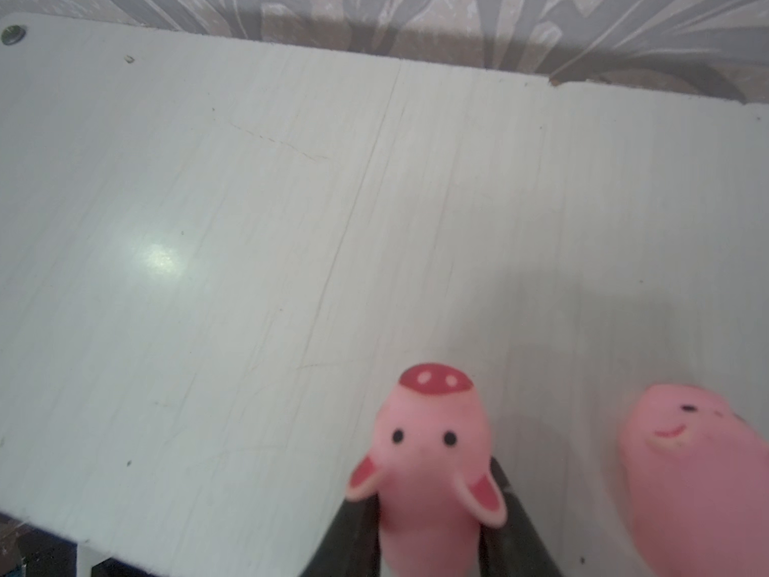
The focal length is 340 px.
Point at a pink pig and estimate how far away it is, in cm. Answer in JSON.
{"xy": [423, 466], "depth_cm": 7.1}
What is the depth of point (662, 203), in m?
0.128
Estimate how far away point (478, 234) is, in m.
0.129
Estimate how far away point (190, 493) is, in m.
0.105
